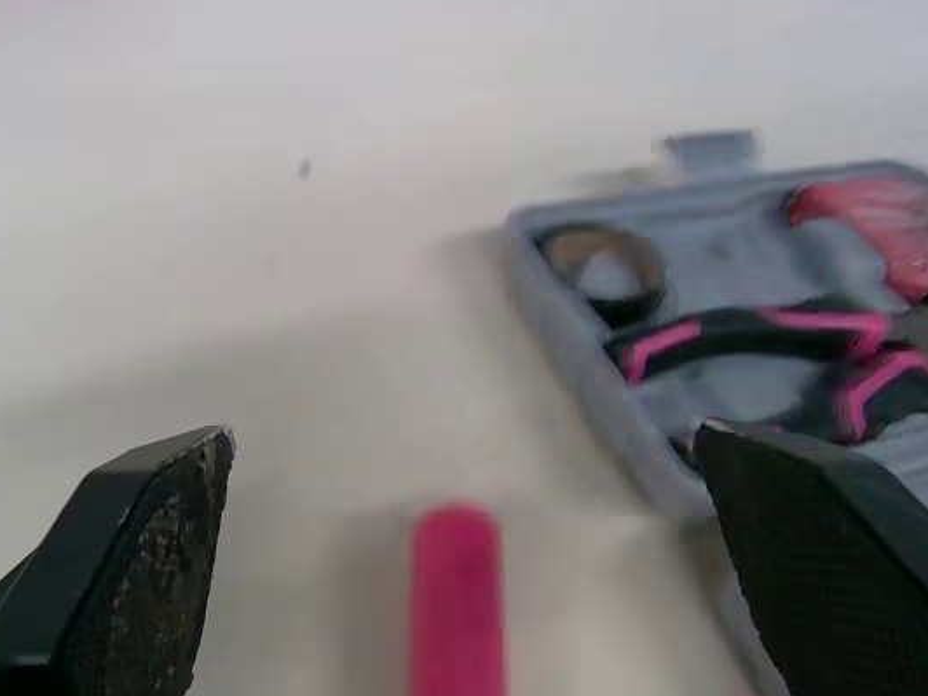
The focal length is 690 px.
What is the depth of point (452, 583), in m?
0.14
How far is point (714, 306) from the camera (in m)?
0.22
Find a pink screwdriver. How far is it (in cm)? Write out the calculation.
Position in the image: (456, 648)
Opposite edges: (409, 648), (504, 648)
Span in pixels = 504 - 409 = 95 px
Real span ≈ 2.0 cm
Depth = focal length × real span / span in pixels = 690 × 2.0 / 95 = 14.5 cm
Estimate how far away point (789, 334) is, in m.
0.20
